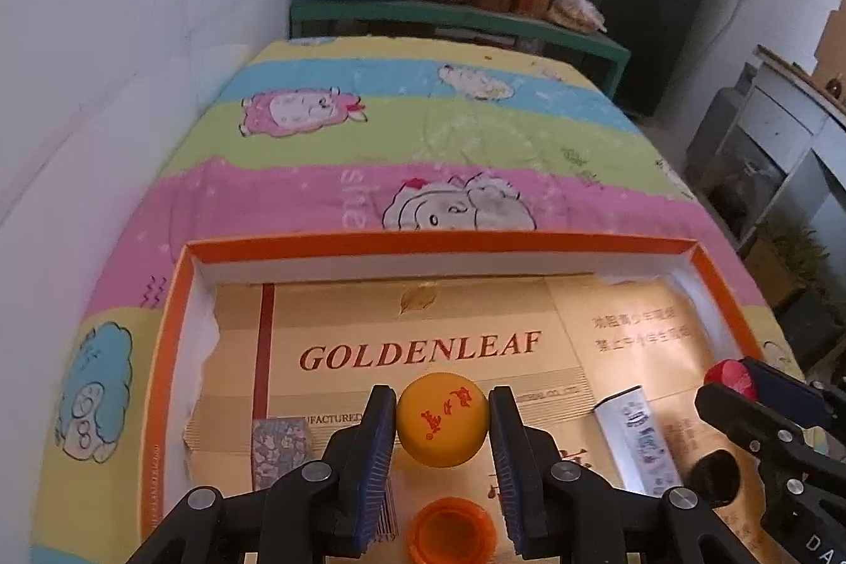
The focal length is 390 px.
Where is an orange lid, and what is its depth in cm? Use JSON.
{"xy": [453, 540], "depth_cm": 12.0}
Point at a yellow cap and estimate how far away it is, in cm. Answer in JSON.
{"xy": [443, 417], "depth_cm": 11.5}
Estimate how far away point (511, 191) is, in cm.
26.3
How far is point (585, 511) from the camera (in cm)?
6.5
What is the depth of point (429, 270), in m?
0.19
